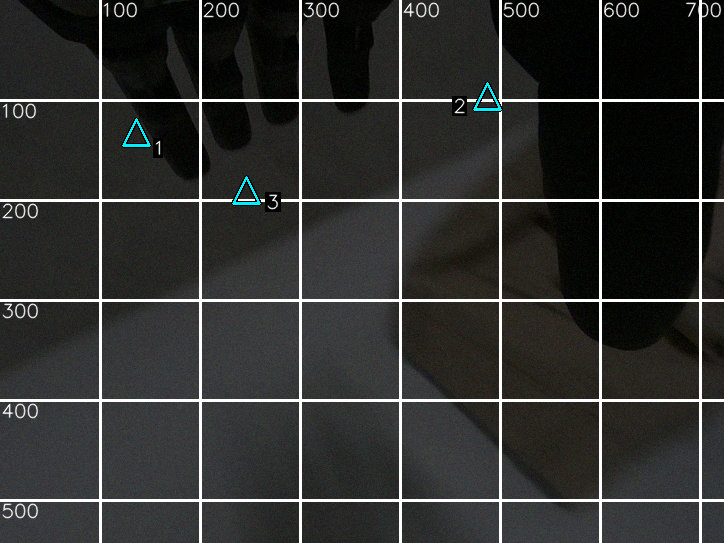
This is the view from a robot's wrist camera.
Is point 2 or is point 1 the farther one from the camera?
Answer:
point 2
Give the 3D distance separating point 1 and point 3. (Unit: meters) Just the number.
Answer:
0.160
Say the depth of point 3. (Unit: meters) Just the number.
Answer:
0.661
